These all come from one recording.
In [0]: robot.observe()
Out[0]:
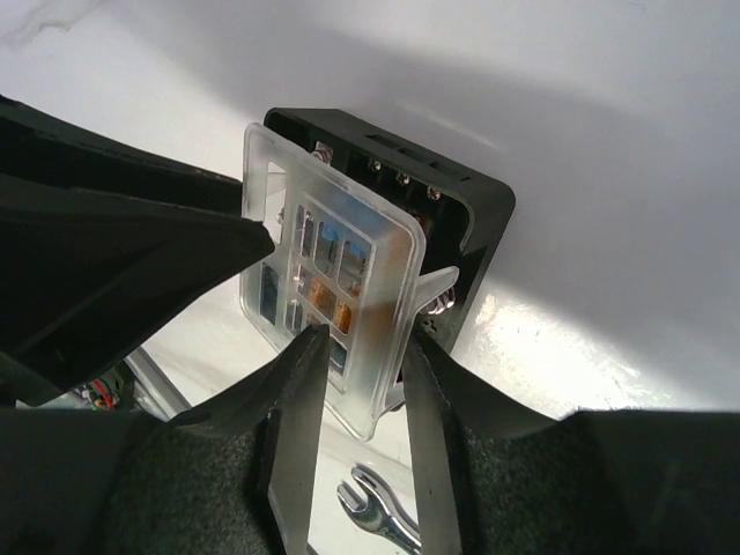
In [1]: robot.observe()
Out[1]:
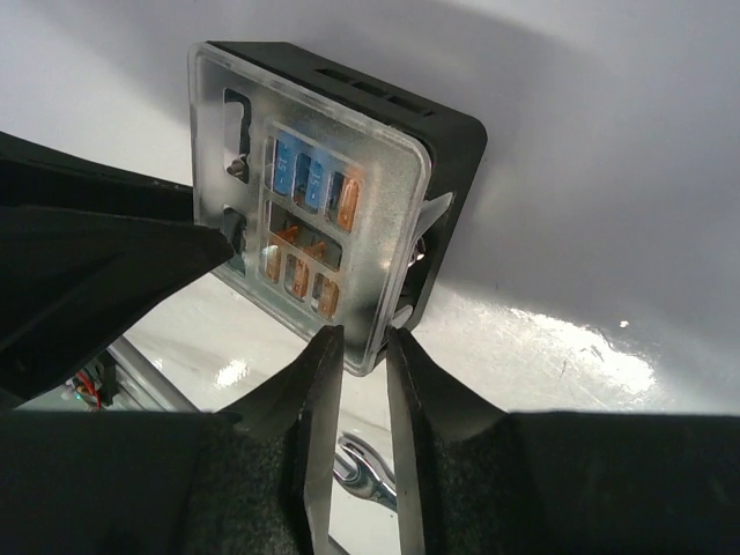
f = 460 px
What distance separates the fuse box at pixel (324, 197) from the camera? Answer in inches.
The depth is 5.2 inches.

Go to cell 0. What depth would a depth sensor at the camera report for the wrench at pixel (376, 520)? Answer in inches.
9.3 inches from the camera.

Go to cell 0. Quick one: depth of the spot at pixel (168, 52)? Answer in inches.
The spot at pixel (168, 52) sits about 9.4 inches away.

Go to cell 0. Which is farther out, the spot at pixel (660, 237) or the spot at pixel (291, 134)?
The spot at pixel (291, 134), it's more distant.

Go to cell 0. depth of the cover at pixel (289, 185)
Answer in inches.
The cover at pixel (289, 185) sits about 6.0 inches away.

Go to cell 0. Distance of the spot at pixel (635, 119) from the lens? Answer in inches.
Roughly 4.8 inches.

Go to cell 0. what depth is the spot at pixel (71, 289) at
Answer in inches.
Around 5.0 inches.

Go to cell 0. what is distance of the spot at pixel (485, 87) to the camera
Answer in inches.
It's roughly 5.7 inches from the lens.

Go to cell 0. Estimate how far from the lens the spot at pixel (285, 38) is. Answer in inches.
Close to 7.4 inches.

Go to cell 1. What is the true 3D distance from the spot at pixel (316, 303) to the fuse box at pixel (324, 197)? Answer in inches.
About 1.5 inches apart.

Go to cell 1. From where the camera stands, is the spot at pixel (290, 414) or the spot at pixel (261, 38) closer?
It's the spot at pixel (290, 414).

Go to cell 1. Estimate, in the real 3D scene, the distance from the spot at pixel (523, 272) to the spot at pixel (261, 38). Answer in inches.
Approximately 4.9 inches.

